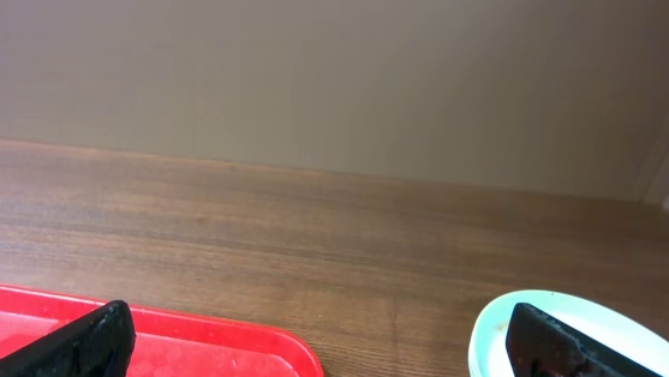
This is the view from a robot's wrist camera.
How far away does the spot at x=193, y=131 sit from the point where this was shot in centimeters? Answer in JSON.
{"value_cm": 60.6}

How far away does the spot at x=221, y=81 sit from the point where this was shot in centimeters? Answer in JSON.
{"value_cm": 57.1}

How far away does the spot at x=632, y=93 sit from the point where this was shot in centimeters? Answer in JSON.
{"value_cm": 57.8}

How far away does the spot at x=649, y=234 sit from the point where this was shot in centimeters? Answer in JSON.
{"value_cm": 56.1}

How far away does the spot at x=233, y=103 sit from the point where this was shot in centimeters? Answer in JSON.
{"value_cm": 58.6}

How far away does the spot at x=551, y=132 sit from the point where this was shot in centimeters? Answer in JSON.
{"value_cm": 60.5}

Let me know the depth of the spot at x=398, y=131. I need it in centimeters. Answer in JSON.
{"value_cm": 60.3}

